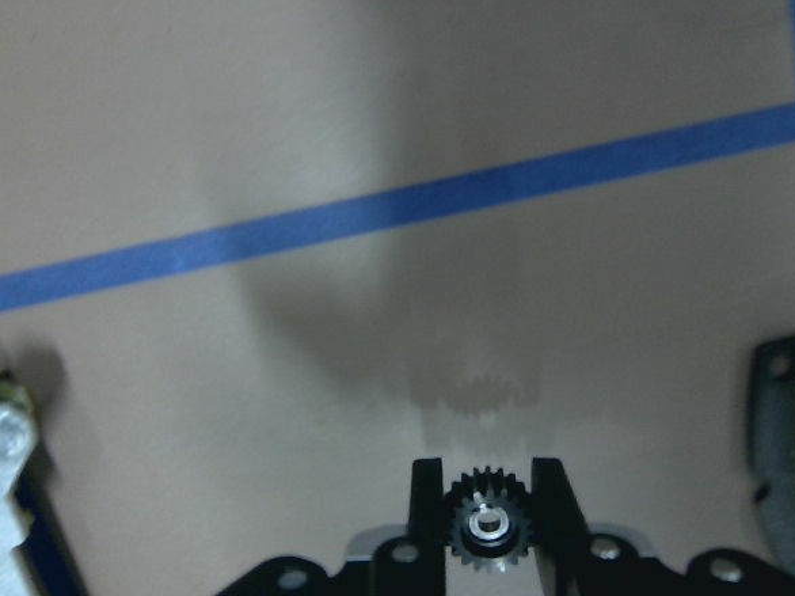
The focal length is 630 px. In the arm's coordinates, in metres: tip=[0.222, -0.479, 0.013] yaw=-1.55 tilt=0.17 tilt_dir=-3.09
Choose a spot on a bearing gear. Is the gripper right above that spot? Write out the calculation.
Bearing gear: pixel (489, 524)
Spot straight below the gripper: (486, 497)
Offset right in the image ≈ 0.000 m
Offset up in the image ≈ 0.000 m
Image right, in the arm's axes = (cos(yaw), sin(yaw)) = (cos(-1.55), sin(-1.55)) = (0.021, -1.000)
Image up, in the arm's axes = (-sin(yaw), cos(yaw)) = (1.000, 0.021)
Move = offset right · image right + offset up · image up = 0.000 · (0.021, -1.000) + 0.000 · (1.000, 0.021) = (0.000, 0.000) m
Target = tip + move = (0.222, -0.479) + (0.000, 0.000) = (0.222, -0.479) m
Distance to move = √(0.000² + 0.000²) = 0.000 m
Lined up (within 0.02 m)? 0.000 < 0.02, so yes
